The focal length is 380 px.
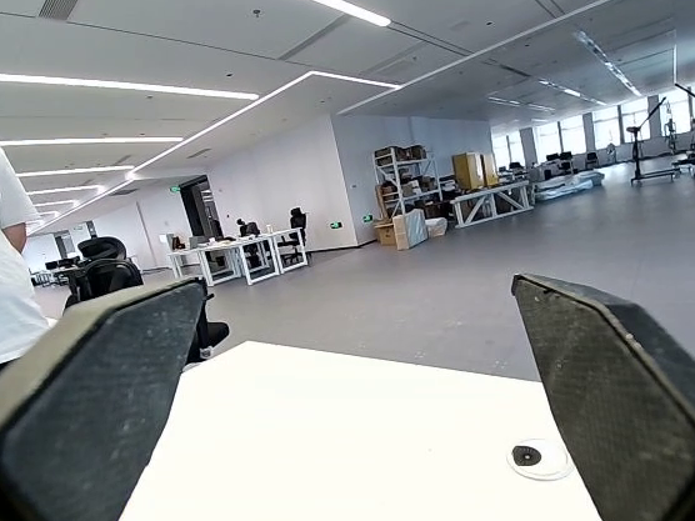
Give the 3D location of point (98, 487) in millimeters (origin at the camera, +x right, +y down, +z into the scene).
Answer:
(-45, 41, 68)

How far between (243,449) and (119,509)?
474 mm

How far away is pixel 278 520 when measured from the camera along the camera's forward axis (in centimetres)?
36.2

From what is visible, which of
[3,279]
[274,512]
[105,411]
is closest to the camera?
[105,411]

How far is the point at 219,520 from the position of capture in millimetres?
379

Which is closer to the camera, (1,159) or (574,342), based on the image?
(574,342)

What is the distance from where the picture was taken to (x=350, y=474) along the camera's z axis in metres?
0.402

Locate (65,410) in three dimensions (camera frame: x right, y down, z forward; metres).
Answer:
(-0.047, 0.025, 0.063)

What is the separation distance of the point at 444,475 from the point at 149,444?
1.202 feet

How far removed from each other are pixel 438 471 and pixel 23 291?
107.5 centimetres

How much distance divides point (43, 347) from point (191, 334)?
0.031 meters

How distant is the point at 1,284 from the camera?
91.8 cm

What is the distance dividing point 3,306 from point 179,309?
1148mm

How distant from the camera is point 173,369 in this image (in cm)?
8.5

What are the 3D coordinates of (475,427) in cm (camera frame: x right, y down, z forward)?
(14.5, 19.0, 42.8)

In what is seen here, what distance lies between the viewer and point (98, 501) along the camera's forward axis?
6.8 centimetres

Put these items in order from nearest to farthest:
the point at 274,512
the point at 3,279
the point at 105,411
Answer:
the point at 105,411 < the point at 274,512 < the point at 3,279

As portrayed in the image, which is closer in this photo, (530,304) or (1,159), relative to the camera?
(530,304)

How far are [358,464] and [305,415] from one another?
0.459 feet

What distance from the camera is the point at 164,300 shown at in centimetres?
8.2

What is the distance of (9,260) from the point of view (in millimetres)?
948

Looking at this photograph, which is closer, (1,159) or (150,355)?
(150,355)

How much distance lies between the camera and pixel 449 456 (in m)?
0.394
